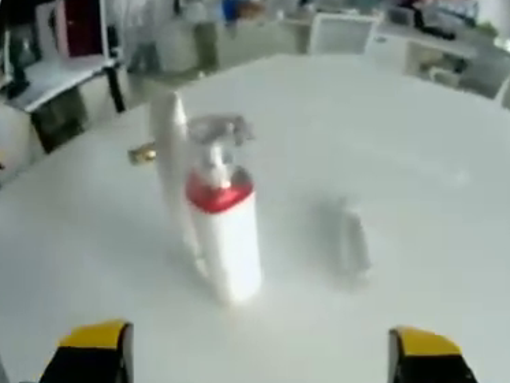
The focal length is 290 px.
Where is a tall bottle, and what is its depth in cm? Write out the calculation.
Position in the image: (220, 189)
Endpoints: (190, 212), (254, 207)
Size in the image = √((254 - 190)² + (212 - 207)²) = 64 px
Real size ≈ 4.2 cm
Depth = focal length · real size / size in the image = 290 · 4.2 / 64 = 19.0 cm
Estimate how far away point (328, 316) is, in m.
0.24
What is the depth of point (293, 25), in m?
2.26
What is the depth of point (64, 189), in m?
0.41
